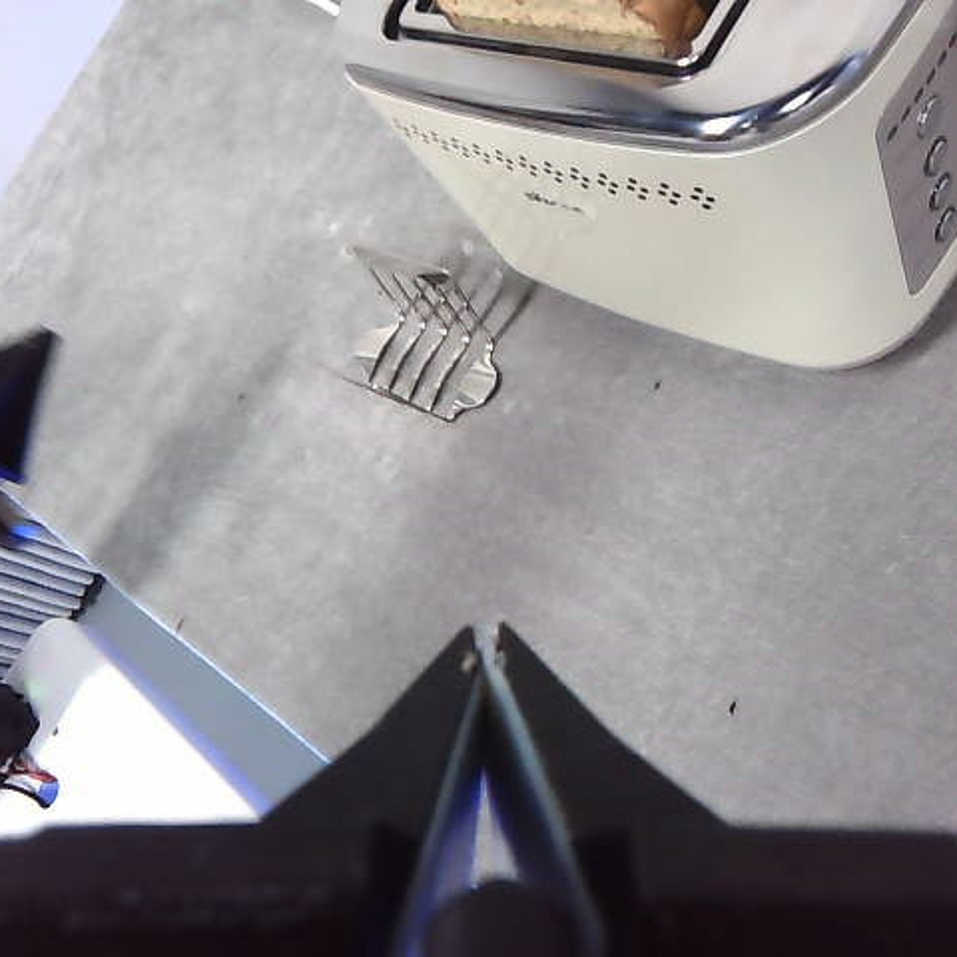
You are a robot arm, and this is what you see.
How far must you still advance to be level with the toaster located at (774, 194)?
0.207 meters
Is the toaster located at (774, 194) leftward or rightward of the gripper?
right
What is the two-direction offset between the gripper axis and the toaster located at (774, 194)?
right by 0.094 meters, then up by 0.051 meters
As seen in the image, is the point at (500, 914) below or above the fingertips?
below
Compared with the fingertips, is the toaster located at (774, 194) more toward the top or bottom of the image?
top
